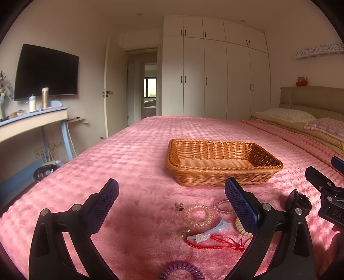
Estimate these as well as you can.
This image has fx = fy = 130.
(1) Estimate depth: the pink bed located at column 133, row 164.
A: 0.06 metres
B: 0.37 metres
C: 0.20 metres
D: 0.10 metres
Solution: B
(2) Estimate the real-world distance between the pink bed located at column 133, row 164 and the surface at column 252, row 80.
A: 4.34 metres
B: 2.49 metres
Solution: B
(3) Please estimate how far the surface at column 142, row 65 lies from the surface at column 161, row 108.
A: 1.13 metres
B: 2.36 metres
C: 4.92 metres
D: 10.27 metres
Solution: B
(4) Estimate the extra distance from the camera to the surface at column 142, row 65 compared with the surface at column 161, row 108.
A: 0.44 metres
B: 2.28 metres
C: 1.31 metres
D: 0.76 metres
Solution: C
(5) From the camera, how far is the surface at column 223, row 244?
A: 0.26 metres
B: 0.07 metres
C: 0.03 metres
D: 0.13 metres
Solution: D
